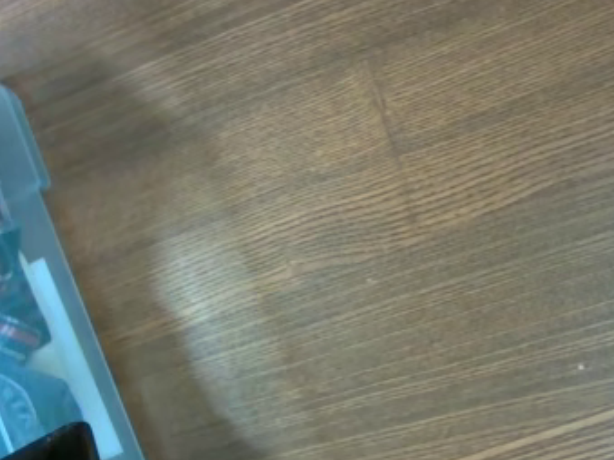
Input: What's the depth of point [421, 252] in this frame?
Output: Roughly 314 mm
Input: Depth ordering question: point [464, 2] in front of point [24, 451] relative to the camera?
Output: No
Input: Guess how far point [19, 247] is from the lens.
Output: Roughly 340 mm
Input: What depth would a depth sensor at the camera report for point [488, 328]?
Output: Roughly 303 mm
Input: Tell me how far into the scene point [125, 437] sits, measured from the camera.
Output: Roughly 353 mm
